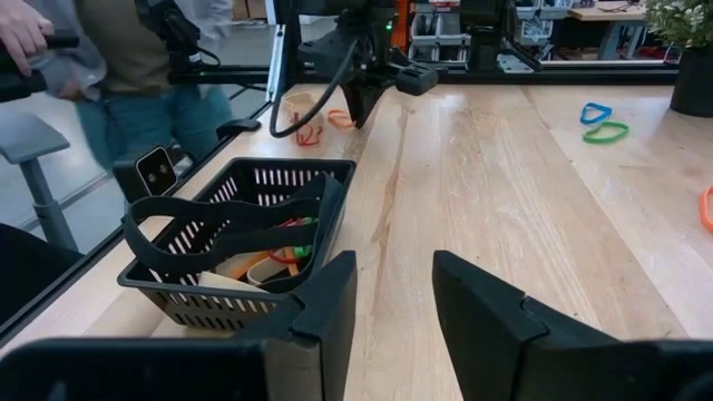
The axial distance from the jaws to the black strip at (18, 322) is 10 centimetres.
The depth of the small black slotted plastic bin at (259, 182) is 32 centimetres.
Relative to the gripper, the black strip at (18, 322) is on the left.
Centering the tool tip on the small black slotted plastic bin calls for a sideways translation of 10 centimetres left.
From the wrist cam's viewpoint, getting the tool on the black strip at (18, 322) means going down.
